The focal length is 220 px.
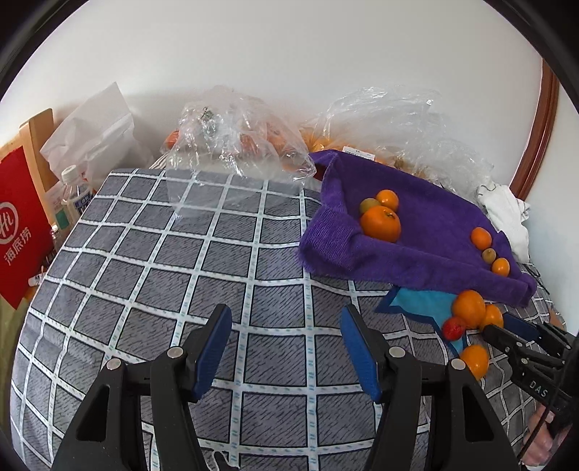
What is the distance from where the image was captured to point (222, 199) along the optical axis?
8.82 inches

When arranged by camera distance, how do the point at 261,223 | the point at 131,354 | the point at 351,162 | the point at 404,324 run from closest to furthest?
1. the point at 131,354
2. the point at 404,324
3. the point at 261,223
4. the point at 351,162

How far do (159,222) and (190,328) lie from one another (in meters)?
0.117

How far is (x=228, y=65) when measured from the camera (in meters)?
0.308

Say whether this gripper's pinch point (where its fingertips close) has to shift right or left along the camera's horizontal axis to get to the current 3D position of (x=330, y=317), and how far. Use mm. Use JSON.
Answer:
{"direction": "right", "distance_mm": 32}

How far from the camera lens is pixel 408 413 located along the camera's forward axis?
0.145 feet

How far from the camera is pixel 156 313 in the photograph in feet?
0.425

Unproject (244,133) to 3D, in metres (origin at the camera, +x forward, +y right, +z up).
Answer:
(0.261, -0.055, 0.156)

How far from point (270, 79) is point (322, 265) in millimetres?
382

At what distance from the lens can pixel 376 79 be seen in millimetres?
319

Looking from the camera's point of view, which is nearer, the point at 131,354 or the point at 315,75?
the point at 131,354

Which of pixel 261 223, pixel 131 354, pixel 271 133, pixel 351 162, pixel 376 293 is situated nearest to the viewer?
pixel 131 354

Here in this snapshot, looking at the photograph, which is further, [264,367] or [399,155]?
[399,155]

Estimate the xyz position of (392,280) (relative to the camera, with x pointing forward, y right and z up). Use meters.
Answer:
(0.181, 0.094, -0.026)

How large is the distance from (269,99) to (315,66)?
4.52 inches

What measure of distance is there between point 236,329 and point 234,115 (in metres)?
0.273

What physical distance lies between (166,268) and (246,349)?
0.089 metres

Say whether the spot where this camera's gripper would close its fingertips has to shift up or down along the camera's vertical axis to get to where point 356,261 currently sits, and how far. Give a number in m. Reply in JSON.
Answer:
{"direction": "up", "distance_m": 0.027}

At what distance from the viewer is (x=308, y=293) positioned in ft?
0.519

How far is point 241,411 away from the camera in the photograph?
3.89 inches

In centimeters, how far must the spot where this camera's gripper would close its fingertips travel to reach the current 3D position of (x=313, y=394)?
5.6

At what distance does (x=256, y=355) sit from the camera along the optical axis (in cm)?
12.5

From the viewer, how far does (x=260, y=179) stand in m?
0.252

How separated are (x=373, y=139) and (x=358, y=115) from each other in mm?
54

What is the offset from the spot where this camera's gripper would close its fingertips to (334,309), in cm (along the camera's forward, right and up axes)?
(2.6, 3.6, -0.8)

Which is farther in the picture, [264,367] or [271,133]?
[271,133]

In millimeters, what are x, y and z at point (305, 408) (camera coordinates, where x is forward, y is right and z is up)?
(104, 11, -90)
